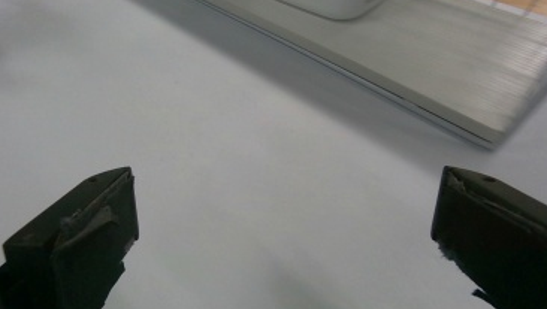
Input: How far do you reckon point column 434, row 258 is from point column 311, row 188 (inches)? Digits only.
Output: 2.8
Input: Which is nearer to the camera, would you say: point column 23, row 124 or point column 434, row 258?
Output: point column 434, row 258
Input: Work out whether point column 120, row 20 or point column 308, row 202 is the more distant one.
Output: point column 120, row 20
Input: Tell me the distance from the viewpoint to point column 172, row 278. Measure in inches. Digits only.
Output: 6.1
